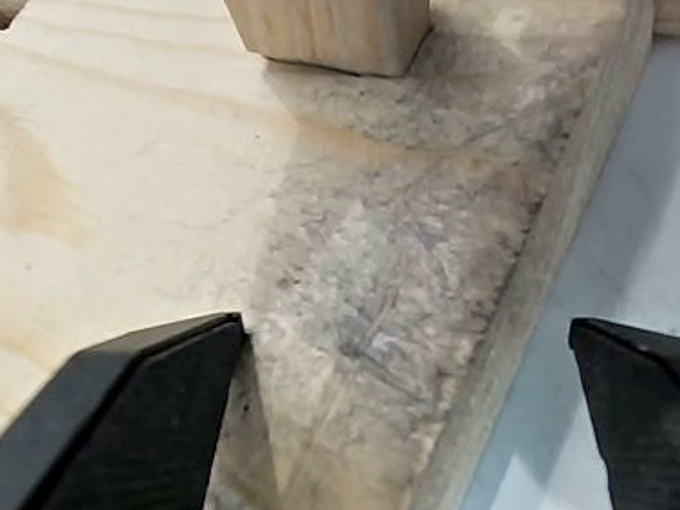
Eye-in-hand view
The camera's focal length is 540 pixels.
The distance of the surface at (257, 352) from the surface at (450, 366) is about 3.6 cm.
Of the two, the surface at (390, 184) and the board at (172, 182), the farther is the board at (172, 182).
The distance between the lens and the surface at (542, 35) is 10.5 cm.
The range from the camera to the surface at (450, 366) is 8.2 cm.
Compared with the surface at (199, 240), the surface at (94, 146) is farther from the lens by 2.7 cm.
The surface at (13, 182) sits 14.9 cm from the camera.
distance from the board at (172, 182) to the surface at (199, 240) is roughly 1.9 cm
